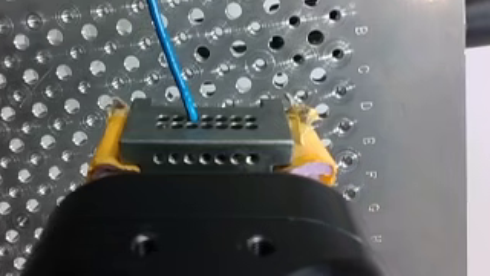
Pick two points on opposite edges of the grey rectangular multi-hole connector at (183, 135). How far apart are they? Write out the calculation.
Actual span ≈ 4.1 cm
Edges: (123, 135), (290, 135)
Span in the image = 290 - 123 = 167 px
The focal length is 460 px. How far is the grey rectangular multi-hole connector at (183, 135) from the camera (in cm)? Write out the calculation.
Depth = focal length * actual span / span in the image = 460 * 4.1 / 167 = 11.3 cm
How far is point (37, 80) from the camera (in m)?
0.267
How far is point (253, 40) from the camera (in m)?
0.252
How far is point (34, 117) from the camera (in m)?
0.274
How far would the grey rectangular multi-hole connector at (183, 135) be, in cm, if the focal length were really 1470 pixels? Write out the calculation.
Depth = focal length * actual span / span in the image = 1470 * 4.1 / 167 = 36.1 cm
